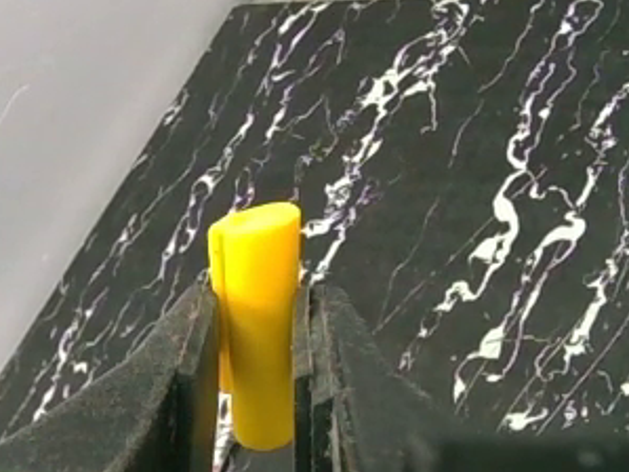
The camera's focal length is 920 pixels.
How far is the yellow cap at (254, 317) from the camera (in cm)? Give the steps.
Real span ≈ 3.8 cm
Opposite edges: (254, 207), (254, 449)
Span in pixels = 449 - 207 = 242 px
Depth = focal length * real span / span in pixels = 920 * 3.8 / 242 = 14.4 cm
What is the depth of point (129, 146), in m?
0.82
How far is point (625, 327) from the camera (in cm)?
44.7
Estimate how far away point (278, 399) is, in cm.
14.1
